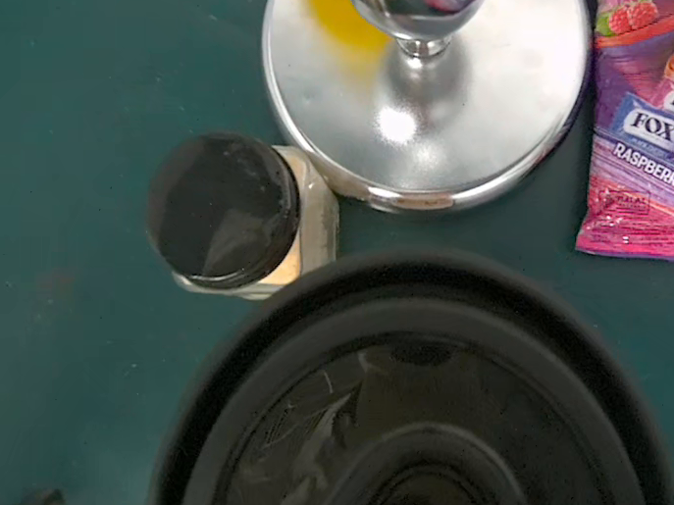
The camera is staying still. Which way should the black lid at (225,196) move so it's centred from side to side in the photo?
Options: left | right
right
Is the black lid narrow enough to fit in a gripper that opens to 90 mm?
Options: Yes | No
Yes
